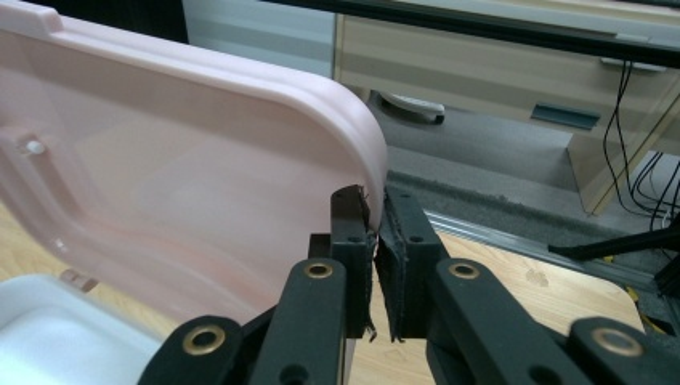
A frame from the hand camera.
Camera distance of the point at x=427, y=127 (m)? A rough figure will do. Answer: 1.85
How far back is the point at x=562, y=116 relative to the point at x=164, y=358, as seen by the camera (m)? A rough figure will do. Answer: 1.20
For the point at x=198, y=369 and the point at x=36, y=137, whose distance to the camera is larger? Answer: point at x=36, y=137
how far between the point at x=663, y=188 and the point at x=198, y=369
Give it in m. A rough figure will do. Answer: 1.89
What's the z-distance of the point at x=18, y=199 from the camera (m)? A rough figure will do. Answer: 0.21
How far away does the point at x=663, y=188 sit from the point where this was shot (m)? A rough figure will do. Answer: 1.40
